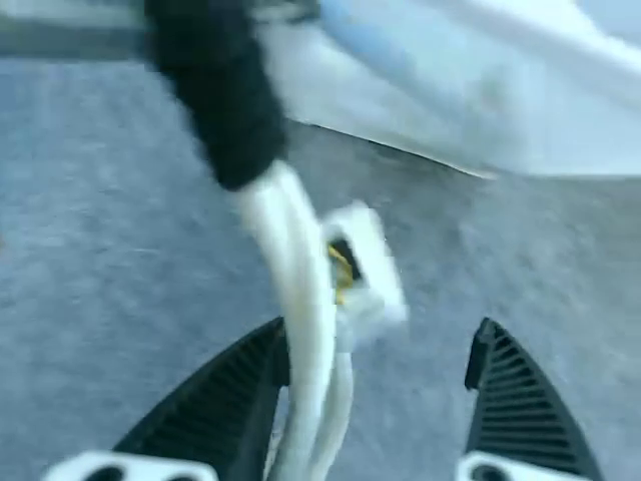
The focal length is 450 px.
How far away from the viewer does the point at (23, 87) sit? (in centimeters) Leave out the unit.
22.4
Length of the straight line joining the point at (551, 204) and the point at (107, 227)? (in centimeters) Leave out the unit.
24.5
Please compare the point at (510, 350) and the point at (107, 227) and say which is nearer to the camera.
point at (510, 350)
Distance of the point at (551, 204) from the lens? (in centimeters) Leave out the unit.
27.3
